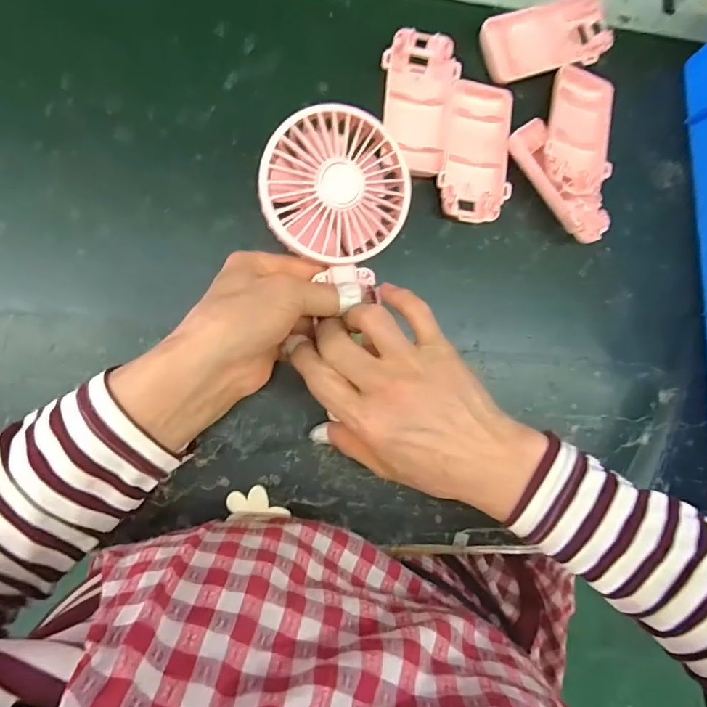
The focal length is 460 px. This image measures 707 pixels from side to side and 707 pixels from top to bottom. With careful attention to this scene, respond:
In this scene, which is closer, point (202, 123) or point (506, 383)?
point (202, 123)

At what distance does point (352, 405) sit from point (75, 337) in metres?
0.183

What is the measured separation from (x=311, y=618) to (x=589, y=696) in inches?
54.93

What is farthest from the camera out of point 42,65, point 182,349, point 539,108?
point 539,108

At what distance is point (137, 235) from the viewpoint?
0.301 m

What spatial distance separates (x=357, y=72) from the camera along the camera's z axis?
322 mm

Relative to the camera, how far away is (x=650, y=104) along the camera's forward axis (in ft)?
1.175

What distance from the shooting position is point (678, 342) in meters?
0.355

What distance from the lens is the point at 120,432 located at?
226mm

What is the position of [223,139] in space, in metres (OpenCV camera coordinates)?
(-0.086, -0.142, 0.306)

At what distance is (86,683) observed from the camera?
0.142m

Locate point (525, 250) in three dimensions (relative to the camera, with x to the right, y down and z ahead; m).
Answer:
(0.127, -0.076, 0.342)

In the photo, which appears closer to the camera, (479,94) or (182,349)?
(182,349)

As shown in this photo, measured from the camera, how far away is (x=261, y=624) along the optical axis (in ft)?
0.611

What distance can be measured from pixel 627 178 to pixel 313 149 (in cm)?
25.5

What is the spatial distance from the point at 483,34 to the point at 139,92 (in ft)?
0.792

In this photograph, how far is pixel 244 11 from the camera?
1.021ft

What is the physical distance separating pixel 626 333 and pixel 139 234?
356 mm

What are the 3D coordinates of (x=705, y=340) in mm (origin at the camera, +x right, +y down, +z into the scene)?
(273, -10, 360)

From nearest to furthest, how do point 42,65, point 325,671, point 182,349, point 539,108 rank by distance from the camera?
point 325,671 → point 182,349 → point 42,65 → point 539,108

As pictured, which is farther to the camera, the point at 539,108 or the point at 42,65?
the point at 539,108

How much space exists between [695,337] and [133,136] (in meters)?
0.429

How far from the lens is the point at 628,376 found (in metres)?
0.354
